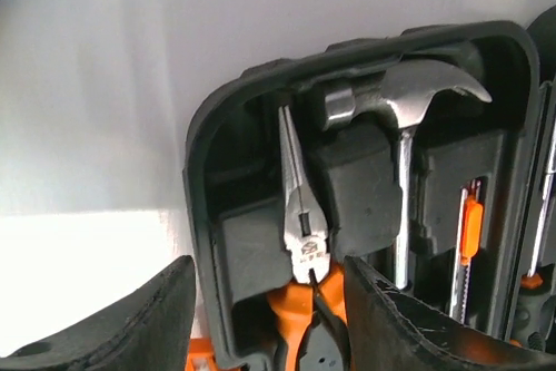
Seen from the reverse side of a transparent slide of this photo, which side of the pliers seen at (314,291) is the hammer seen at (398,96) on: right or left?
Left.

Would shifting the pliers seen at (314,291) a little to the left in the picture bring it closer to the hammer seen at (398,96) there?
No.

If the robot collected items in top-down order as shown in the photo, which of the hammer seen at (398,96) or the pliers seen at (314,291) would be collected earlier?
The hammer.

